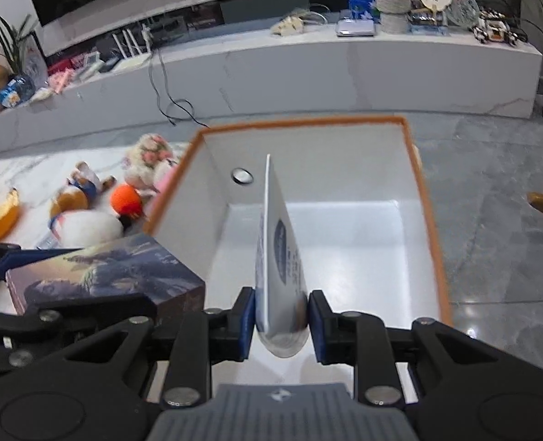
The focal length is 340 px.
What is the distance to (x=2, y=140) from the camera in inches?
74.45

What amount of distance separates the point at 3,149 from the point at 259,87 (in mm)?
2078

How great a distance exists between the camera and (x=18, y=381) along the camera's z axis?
0.050 metres

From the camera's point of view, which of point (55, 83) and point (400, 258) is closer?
point (400, 258)

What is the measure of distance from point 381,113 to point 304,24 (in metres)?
0.493

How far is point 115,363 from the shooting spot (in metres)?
0.065

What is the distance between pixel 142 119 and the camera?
61.04 inches

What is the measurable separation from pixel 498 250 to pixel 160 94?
4.739 ft

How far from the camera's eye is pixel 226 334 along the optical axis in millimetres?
92

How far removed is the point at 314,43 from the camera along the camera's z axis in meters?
1.131

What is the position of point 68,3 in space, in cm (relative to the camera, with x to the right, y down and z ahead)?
(-105.3, -109.7, 125.8)

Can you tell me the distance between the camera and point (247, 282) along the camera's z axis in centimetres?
34.3

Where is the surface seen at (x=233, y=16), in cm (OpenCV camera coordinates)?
(-18.3, -94.3, 137.9)

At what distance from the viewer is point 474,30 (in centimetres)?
99.2

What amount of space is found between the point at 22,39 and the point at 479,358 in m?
2.434

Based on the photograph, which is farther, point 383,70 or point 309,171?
point 383,70

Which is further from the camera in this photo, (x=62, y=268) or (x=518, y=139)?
(x=518, y=139)
